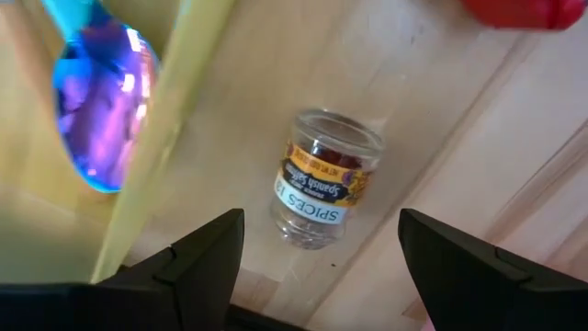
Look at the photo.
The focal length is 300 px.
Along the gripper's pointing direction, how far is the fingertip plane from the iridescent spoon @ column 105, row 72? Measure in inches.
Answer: 0.7 in
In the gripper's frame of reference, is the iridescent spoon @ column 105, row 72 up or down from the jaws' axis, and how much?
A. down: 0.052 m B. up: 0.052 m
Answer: B
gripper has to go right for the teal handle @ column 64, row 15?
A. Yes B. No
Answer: B
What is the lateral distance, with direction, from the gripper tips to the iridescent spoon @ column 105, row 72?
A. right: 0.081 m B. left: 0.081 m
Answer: B
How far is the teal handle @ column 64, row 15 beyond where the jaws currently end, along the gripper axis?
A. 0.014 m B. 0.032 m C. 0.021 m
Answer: B
